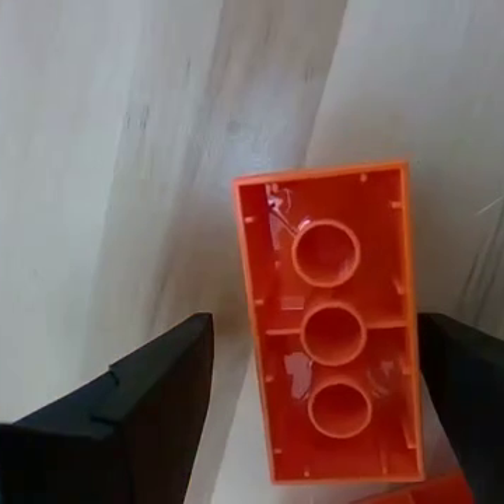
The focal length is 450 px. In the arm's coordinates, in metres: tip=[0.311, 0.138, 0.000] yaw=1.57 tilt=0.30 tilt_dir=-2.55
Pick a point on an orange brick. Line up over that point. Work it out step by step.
Orange brick: pixel (333, 325)
Spot straight below the gripper: (316, 335)
Offset right in the picture ≈ 0.005 m
Offset up in the picture ≈ 0.008 m
Picture right, in the arm's axes = (cos(yaw), sin(yaw)) = (cos(1.57), sin(1.57)) = (0.001, 1.000)
Picture up, in the arm's axes = (-sin(yaw), cos(yaw)) = (-1.000, 0.001)
Move = offset right × picture right + offset up × picture up = 0.005 × (0.001, 1.000) + 0.008 × (-1.000, 0.001) = (-0.008, 0.005) m
Target = tip + move = (0.311, 0.138) + (-0.008, 0.005) = (0.303, 0.143) m
Distance to move = √((-0.008)² + 0.005²) = 0.009 m
Lined up already (within 0.02 m)? 0.009 < 0.02, so yes
